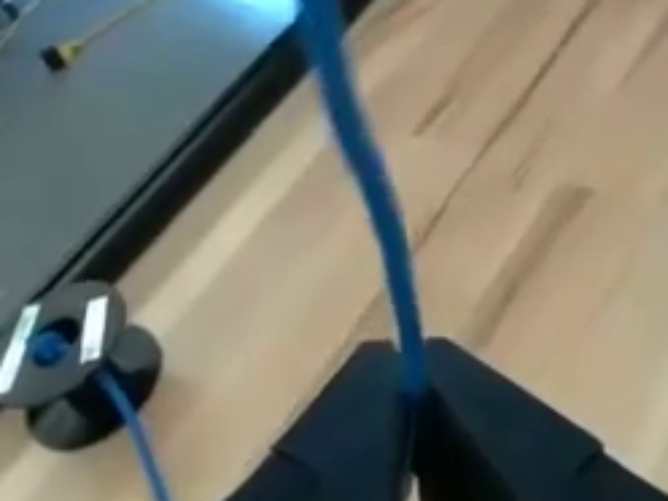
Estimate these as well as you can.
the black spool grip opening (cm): 5.5
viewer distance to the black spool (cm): 35.0
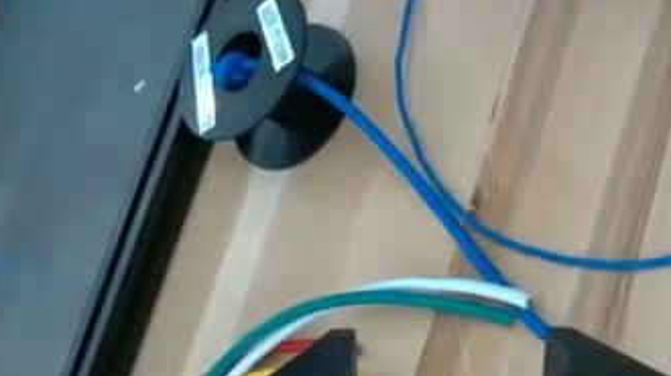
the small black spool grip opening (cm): 7.2
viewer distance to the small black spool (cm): 24.4
